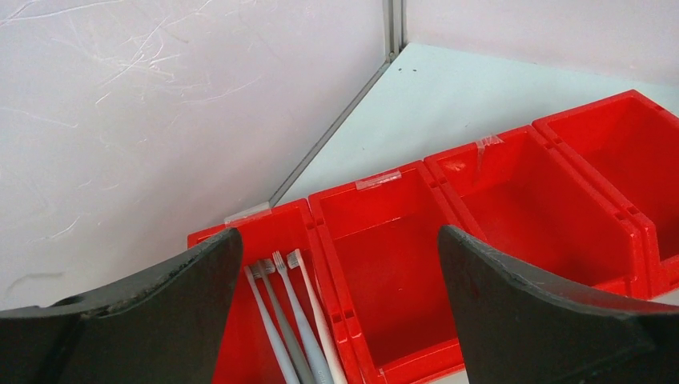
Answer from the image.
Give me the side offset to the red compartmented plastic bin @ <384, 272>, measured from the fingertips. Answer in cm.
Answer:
right 4.6
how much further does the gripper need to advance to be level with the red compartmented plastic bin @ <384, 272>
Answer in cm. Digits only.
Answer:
8.5
